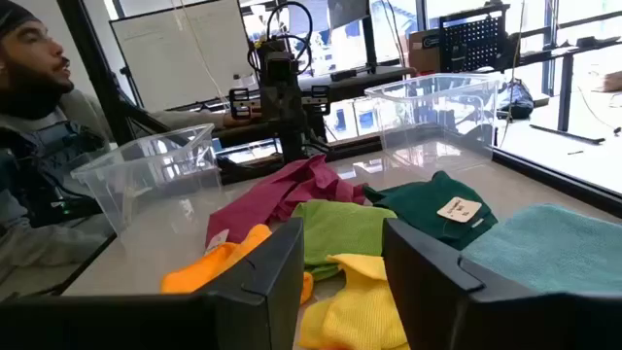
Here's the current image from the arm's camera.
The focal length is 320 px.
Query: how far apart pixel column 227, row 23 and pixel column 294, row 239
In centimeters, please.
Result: 354.2
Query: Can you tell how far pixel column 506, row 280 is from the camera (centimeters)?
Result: 6.4
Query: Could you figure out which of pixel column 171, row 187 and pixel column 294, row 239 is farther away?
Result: pixel column 171, row 187
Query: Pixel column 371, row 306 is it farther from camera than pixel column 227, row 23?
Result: No
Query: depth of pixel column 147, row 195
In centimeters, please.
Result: 51.6
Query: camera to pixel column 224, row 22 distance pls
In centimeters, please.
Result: 314.7
